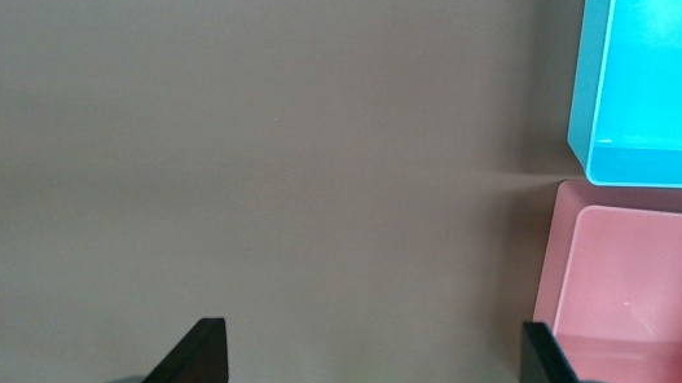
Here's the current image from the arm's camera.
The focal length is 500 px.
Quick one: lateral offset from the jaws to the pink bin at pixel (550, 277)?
16.5cm right.

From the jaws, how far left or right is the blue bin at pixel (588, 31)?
18.5cm right.

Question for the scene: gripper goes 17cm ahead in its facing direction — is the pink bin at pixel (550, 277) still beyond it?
Yes.

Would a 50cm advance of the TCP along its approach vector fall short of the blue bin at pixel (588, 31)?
No.

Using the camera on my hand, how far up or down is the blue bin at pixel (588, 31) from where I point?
13.6cm up.

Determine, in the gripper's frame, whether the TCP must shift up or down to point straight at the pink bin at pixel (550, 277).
Down.

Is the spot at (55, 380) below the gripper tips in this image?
Yes.

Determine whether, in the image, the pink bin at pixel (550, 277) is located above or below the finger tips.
Above.

